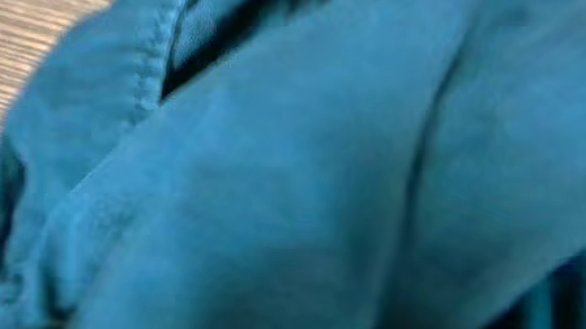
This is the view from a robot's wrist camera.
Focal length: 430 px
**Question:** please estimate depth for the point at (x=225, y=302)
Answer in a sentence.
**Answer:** The point at (x=225, y=302) sits about 8.4 cm away.

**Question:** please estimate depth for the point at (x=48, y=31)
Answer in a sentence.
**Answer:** The point at (x=48, y=31) sits about 19.4 cm away.

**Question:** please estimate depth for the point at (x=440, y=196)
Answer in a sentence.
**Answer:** The point at (x=440, y=196) sits about 9.8 cm away.

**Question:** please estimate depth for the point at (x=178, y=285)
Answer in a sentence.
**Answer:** The point at (x=178, y=285) sits about 8.4 cm away.

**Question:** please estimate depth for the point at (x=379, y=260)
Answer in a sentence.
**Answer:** The point at (x=379, y=260) sits about 9.3 cm away.

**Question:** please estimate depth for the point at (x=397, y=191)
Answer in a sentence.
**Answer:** The point at (x=397, y=191) sits about 9.8 cm away.

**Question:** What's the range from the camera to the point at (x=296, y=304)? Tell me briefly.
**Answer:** 8.6 cm or so.

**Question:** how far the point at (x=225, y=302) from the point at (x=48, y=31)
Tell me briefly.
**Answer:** 17.6 cm or so.

